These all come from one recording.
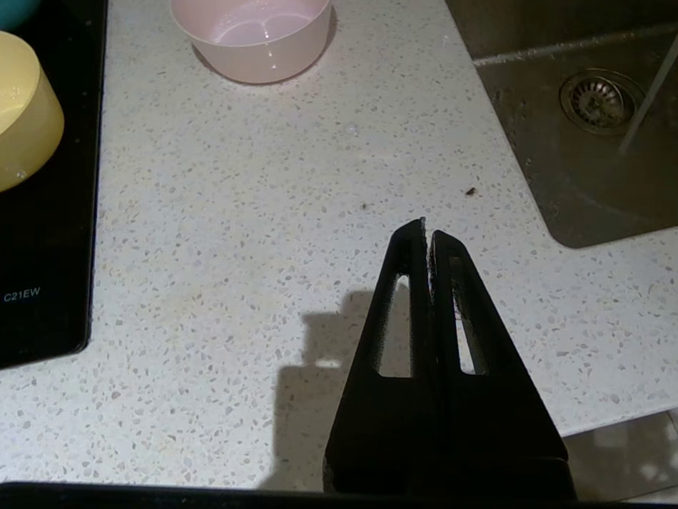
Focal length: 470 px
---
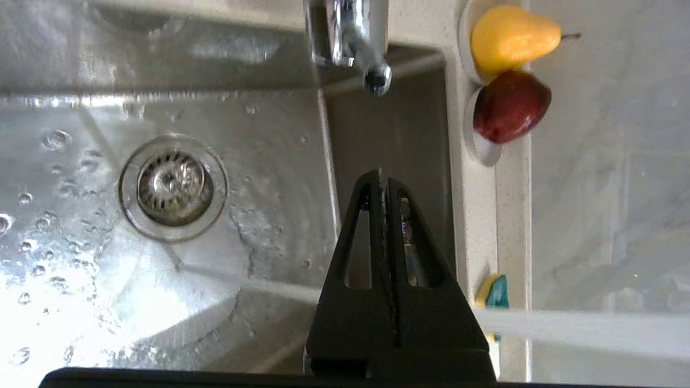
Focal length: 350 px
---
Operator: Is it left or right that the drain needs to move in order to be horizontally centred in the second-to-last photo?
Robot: left
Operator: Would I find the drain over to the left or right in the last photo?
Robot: left
